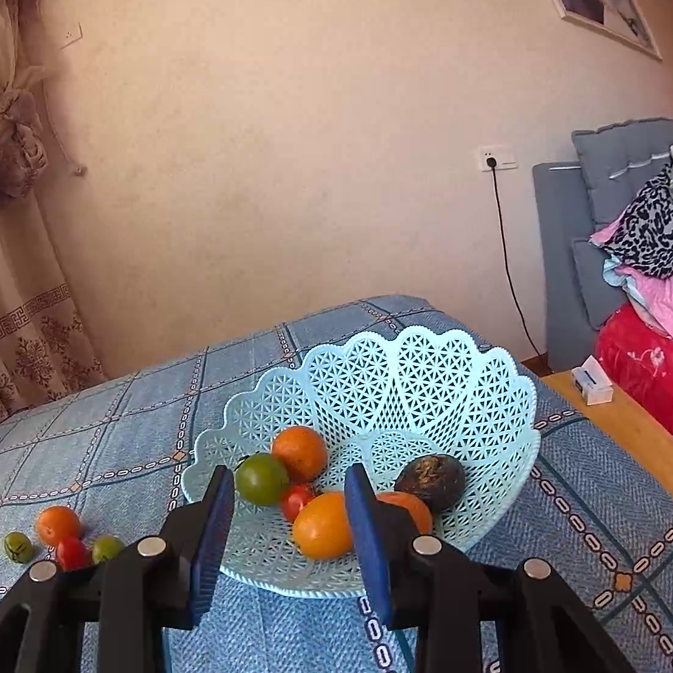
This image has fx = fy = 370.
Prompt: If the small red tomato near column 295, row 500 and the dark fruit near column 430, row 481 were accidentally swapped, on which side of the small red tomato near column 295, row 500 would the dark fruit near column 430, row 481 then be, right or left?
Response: left

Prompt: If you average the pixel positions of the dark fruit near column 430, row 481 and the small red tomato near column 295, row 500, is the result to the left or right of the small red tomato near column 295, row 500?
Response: right

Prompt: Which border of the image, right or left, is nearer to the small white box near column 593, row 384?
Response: right

